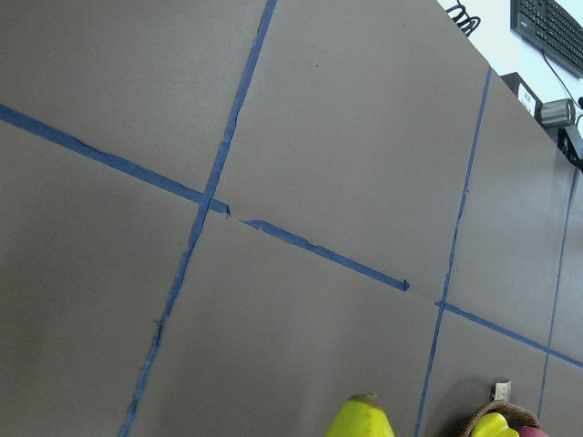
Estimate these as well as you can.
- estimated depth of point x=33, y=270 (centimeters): 29
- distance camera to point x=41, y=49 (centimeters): 29
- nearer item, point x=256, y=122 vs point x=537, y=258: point x=256, y=122
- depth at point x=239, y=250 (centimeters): 39
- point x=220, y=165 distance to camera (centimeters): 38
